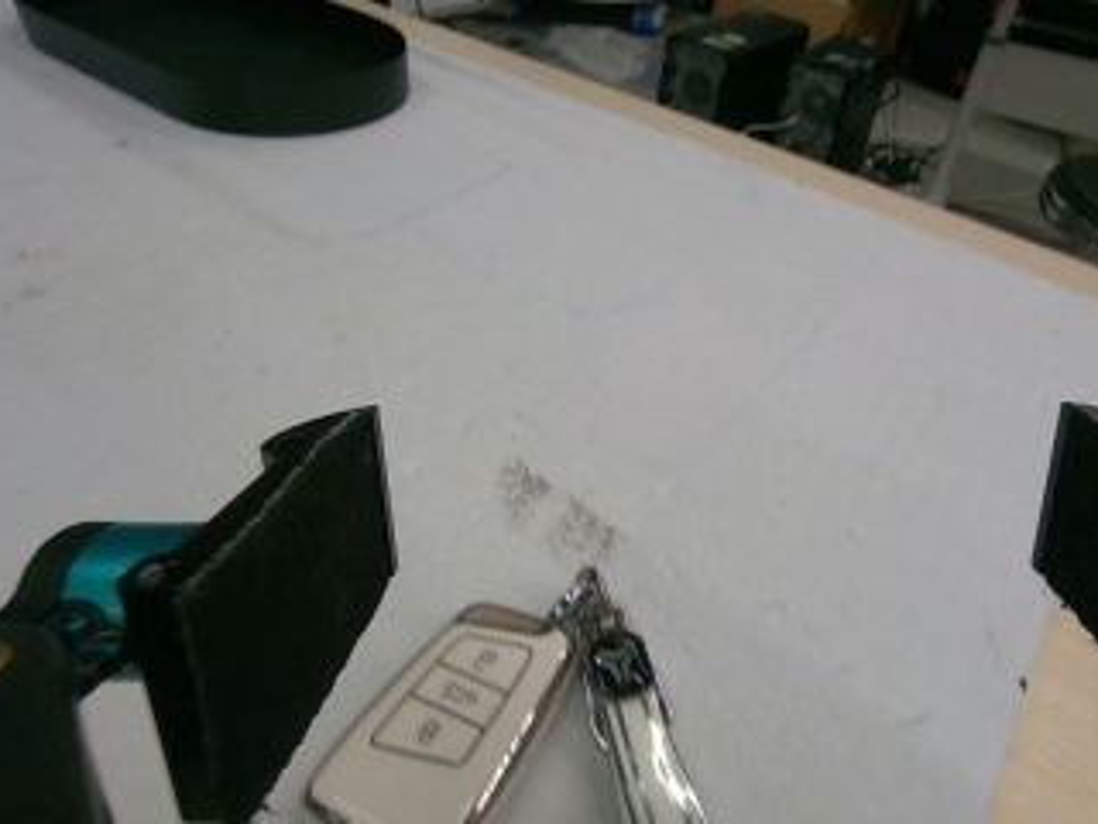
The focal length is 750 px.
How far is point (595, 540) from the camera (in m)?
0.237
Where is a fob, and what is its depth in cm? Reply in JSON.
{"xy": [423, 760], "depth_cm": 16.7}
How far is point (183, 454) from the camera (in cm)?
24.8
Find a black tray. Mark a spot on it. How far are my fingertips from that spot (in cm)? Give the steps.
Where the fingertips would meet: pixel (692, 468), depth ≈ 11.2 cm
Black tray: pixel (279, 56), depth ≈ 52.6 cm
Forward = object depth - fingertip depth = 52.6 - 11.2 = 41.4 cm
Right of the fingertips ≈ -26.0 cm
Down from the fingertips ≈ -26.2 cm
Distance = sqrt(forward^2 + right^2 + down^2) = sqrt(41.4^2 + (-26.0)^2 + (-26.2)^2) = 55.5 cm
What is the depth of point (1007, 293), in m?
0.373
